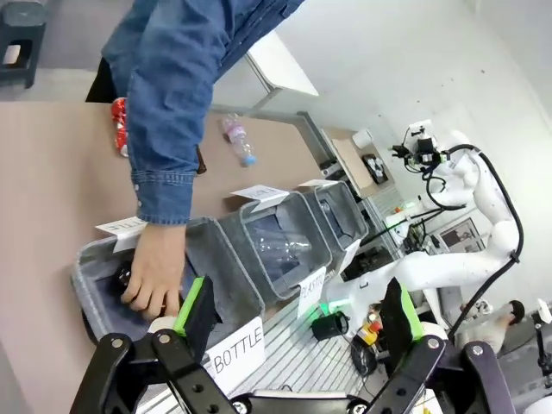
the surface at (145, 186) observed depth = 41.8 centimeters.
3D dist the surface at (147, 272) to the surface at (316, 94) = 167.1 centimeters.
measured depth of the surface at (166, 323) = 10.6 centimeters.
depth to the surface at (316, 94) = 182.3 centimeters.
